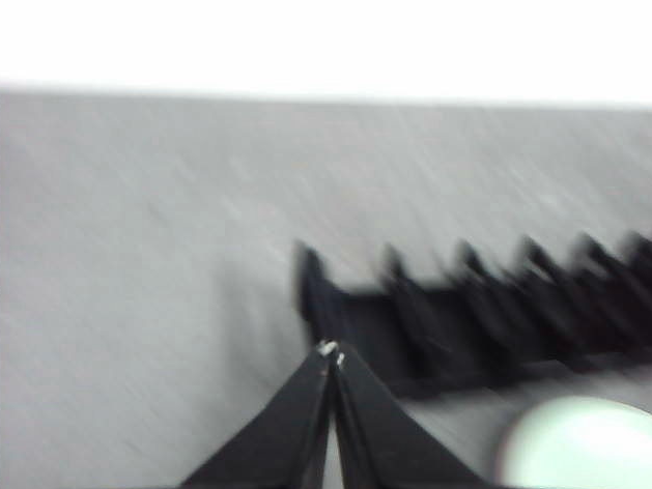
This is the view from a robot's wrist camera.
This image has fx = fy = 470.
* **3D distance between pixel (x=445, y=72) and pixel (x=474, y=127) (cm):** 10.4
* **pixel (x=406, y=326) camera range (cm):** 42.5
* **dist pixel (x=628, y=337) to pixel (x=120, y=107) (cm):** 66.3
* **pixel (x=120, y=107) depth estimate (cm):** 65.3
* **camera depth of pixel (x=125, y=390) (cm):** 36.6
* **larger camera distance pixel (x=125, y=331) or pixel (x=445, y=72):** pixel (x=445, y=72)
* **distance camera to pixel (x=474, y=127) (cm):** 74.5
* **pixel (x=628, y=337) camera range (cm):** 43.7
